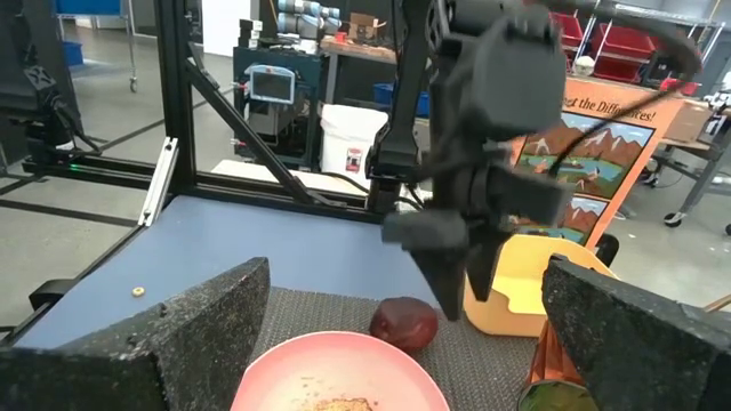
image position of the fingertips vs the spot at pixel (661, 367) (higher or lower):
higher
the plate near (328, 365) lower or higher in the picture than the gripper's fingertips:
lower
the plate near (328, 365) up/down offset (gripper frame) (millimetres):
down: 225
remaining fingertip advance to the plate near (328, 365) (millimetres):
196
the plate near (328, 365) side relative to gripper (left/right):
left
